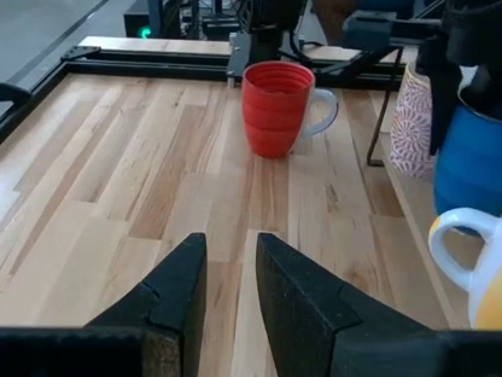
Query: How much more must the gripper move forward for its fingers to be level with the red mug at 272,105? I need it in m.
Result: 0.362 m.
Query: Lateral offset, tool tip to the red mug at 272,105? I need it in m.
Result: 0.072 m to the right.
